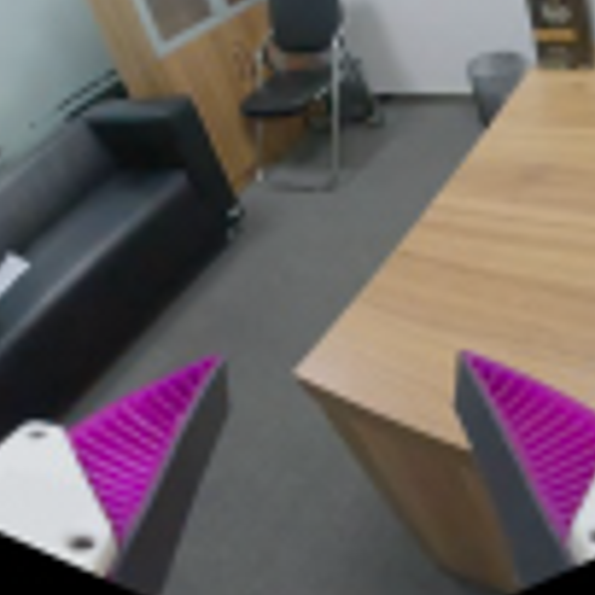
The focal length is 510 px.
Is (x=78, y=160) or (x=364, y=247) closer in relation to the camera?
(x=364, y=247)

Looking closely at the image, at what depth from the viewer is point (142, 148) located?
1.94m

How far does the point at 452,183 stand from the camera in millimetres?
588

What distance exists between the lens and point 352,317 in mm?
496

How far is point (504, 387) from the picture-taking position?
0.14m

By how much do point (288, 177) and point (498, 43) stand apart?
1142mm

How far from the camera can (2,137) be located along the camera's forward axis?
2181mm

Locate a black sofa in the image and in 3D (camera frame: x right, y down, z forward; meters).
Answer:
[37, 271], at (-0.959, -0.045, 1.729)

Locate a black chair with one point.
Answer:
(306, 67)

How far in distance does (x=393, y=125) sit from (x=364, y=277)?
1.03 meters

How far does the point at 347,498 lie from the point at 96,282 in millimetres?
1089

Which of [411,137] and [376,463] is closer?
[376,463]

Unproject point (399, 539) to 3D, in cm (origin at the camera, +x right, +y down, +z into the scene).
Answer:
(20.5, 54.5, 101.0)

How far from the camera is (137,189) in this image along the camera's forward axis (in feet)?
6.27

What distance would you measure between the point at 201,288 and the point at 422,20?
60.93 inches

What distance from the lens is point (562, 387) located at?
1.158ft

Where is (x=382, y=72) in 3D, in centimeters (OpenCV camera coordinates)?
(43.5, -114.0, 241.7)

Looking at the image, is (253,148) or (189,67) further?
(253,148)

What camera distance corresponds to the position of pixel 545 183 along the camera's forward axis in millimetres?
524
